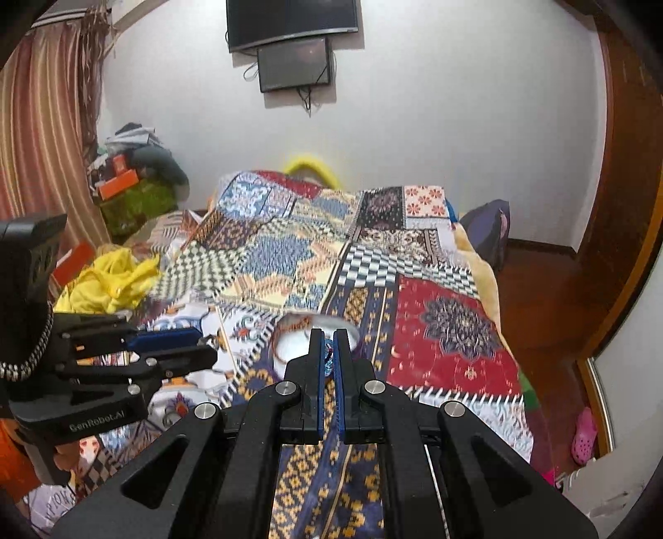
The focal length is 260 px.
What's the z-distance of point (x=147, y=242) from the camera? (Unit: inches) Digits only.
38.7
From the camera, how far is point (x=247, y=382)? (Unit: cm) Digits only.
25.0
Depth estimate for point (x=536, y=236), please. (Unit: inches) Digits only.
52.8
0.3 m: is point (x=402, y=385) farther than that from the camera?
No
